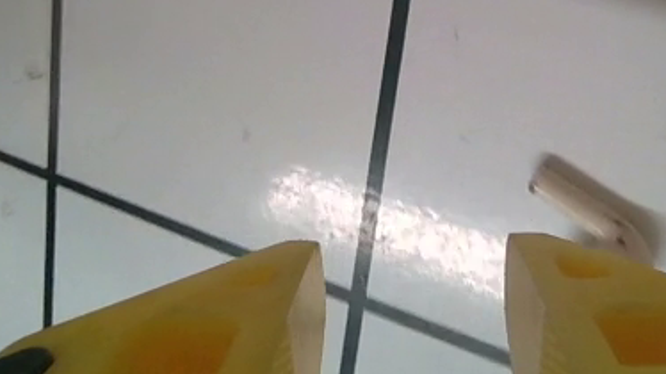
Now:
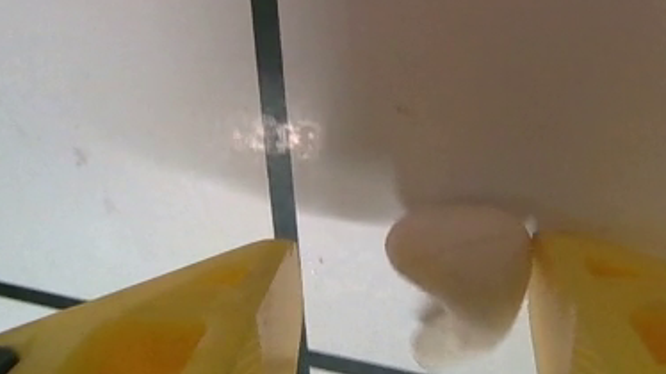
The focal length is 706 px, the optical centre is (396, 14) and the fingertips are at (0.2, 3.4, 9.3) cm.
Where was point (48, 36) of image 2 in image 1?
[250, 53]
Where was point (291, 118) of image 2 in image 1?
[392, 131]
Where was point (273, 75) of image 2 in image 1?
[387, 103]
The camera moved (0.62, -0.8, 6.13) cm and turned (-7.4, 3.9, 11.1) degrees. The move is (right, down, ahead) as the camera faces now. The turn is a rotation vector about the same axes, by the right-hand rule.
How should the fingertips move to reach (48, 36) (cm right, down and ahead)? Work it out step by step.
In image 1: (250, 53)
Lens distortion: small
With the camera's turn undone = (250, 53) rotated by (7.4, -3.9, -11.1) degrees = (201, -5)
Parallax in x = 201 - 48 = 153 px
Pixels from centre = 201 - 396 = -195 px
Depth = (focal length * move right - pixels from centre * move ahead) / parallax = (706 * 0.62 - (-195) * 6.13) / 153 = (437.72 - (-1195.35)) / 153 = 1633.07 / 153 = 10.7 cm
Right of the camera = (x - centre x) * depth / focal length = (48 - 396) * 10.7 / 706 = -5.3 cm
Down from the camera = (y - centre y) * depth / focal length = (36 - 14) * 10.7 / 706 = 0.3 cm
From the fingertips = (right, down, depth) - fingertips = (-5.3, 0.3, 10.7) - (0.2, 3.4, 9.3) = (-5.5, -3.1, 1.4) cm
Between the fingers? no
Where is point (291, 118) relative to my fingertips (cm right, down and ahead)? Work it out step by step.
In image 1: (392, 131)
Lens distortion: small
With the camera's turn undone = (392, 131) rotated by (7.4, -3.9, -11.1) degrees = (358, 43)
Parallax in y = 43 - 118 = -75 px
Pixels from centre = 43 - 14 = 29 px
Depth = (focal length * move down - pixels from centre * move ahead) / parallax = (706 * (-0.8) - 29 * 6.13) / (-75) = (-564.8 - 177.77) / (-75) = -742.57 / (-75) = 9.9 cm
Right of the camera = (x - centre x) * depth / focal length = (291 - 396) * 9.9 / 706 = -1.5 cm
Down from the camera = (y - centre y) * depth / focal length = (118 - 14) * 9.9 / 706 = 1.5 cm
From the fingertips = (right, down, depth) - fingertips = (-1.5, 1.5, 9.9) - (0.2, 3.4, 9.3) = (-1.7, -1.9, 0.6) cm
Between the fingers? maybe
